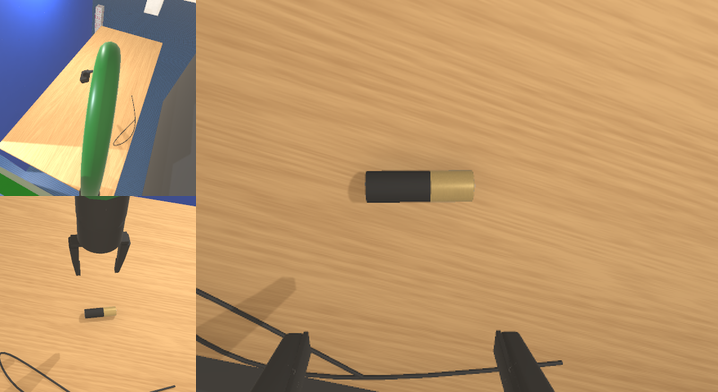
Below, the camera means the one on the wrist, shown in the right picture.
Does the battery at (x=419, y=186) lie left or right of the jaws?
right
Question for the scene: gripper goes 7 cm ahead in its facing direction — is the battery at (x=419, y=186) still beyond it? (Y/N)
Y.
